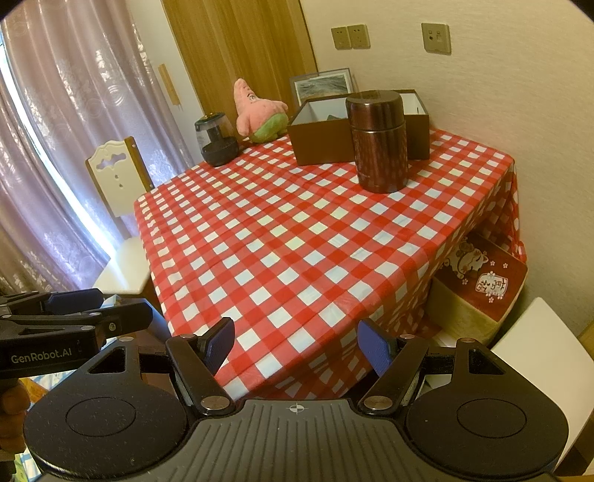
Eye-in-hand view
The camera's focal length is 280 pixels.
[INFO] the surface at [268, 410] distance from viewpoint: 5.9 centimeters
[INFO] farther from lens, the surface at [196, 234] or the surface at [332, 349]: the surface at [196, 234]
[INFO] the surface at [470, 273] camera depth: 61.6 centimeters
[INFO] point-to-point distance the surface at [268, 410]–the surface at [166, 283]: 50.9 centimeters
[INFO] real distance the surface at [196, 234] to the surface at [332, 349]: 40.2 centimeters
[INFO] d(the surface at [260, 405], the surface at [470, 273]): 71.9 centimeters
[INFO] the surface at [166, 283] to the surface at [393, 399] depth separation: 44.2 centimeters
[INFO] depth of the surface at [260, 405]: 6.1 centimeters
